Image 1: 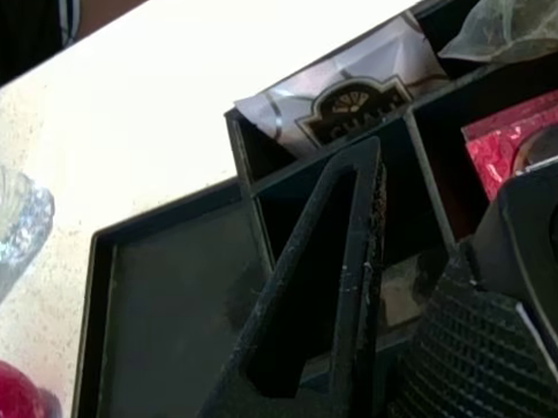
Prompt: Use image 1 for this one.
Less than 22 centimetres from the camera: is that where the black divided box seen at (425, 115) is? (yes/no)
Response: No.

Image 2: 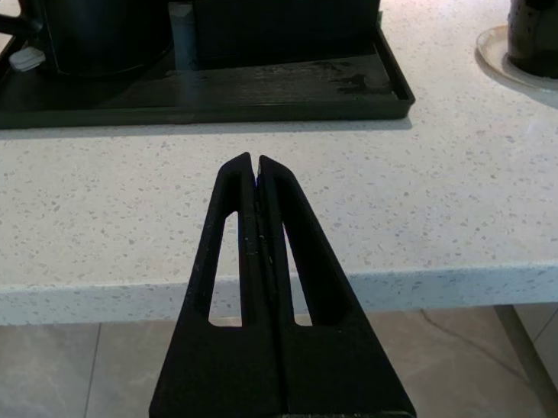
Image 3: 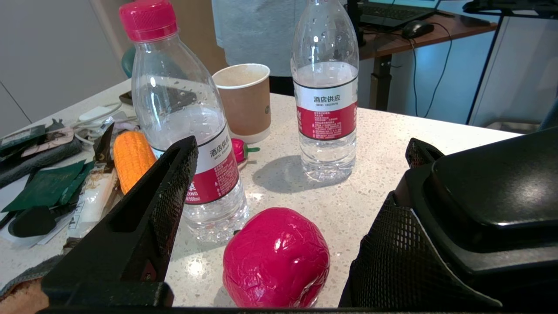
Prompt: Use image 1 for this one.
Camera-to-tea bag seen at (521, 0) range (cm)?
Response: I'd estimate 25.6 centimetres.

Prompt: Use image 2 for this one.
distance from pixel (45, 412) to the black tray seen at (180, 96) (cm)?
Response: About 102.3 centimetres.

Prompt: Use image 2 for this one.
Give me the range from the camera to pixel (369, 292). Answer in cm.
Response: That's 30.0 centimetres.

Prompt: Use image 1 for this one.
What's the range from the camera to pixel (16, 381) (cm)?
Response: I'd say 46.7 centimetres.

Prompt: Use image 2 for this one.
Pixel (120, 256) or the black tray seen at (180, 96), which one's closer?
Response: Pixel (120, 256) is closer.

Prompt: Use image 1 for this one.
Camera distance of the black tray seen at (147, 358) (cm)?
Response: It's roughly 45.3 centimetres from the lens.

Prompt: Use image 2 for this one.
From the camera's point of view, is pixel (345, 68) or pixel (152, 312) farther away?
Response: Pixel (345, 68) is deeper.

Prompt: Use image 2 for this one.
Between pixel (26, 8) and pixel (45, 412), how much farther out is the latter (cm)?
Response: Depth difference is 72.5 centimetres.

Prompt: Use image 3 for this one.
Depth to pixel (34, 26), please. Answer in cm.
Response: Roughly 130.7 centimetres.

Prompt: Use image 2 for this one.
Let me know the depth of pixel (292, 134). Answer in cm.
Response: Around 38.4 centimetres.

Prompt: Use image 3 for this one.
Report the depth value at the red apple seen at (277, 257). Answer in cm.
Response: Somewhere near 18.6 centimetres.

